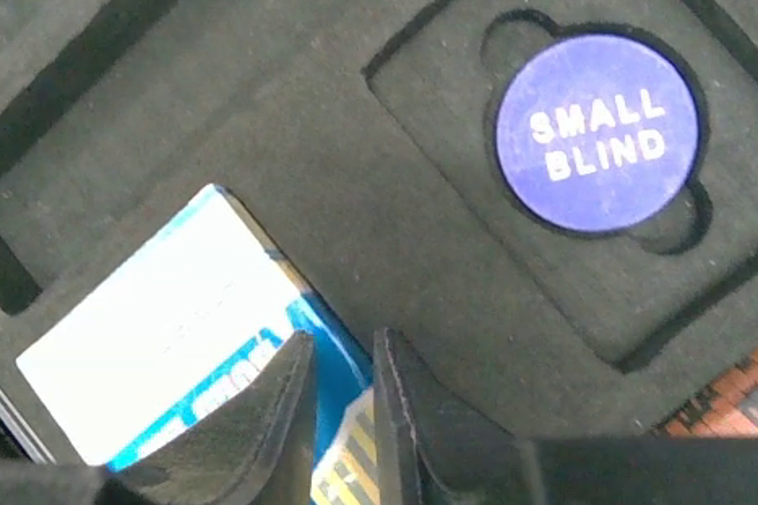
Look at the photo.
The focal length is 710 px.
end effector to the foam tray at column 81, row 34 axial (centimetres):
7.1
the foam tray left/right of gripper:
left
